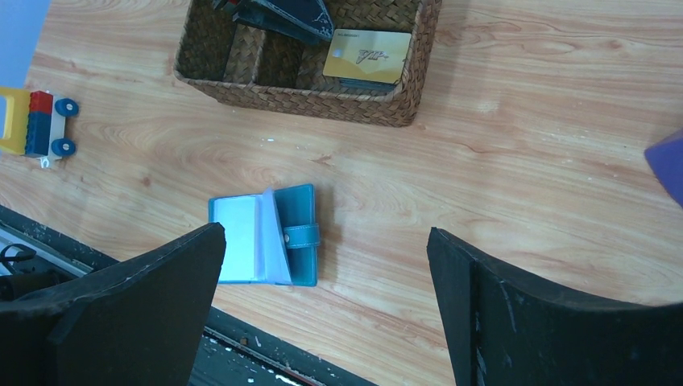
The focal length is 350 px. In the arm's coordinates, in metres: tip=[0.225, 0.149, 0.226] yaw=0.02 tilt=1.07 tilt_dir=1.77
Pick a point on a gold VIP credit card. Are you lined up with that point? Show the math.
Gold VIP credit card: at (366, 55)
Going straight down, the gripper lands at: (402, 241)
Offset right in the picture: about -0.024 m
Offset up in the picture: about 0.191 m
Picture right, in the arm's axes = (cos(yaw), sin(yaw)) = (cos(0.02), sin(0.02)) = (1.000, 0.020)
Picture up, in the arm's axes = (-sin(yaw), cos(yaw)) = (-0.020, 1.000)
Move = offset right * picture right + offset up * picture up = -0.024 * (1.000, 0.020) + 0.191 * (-0.020, 1.000) = (-0.028, 0.191) m
New position = tip + move = (0.225, 0.149) + (-0.028, 0.191) = (0.197, 0.340) m
Distance to move = sqrt((-0.028)^2 + 0.191^2) = 0.193 m
Lined up (within 0.02 m)? 0.193 >= 0.02, so no
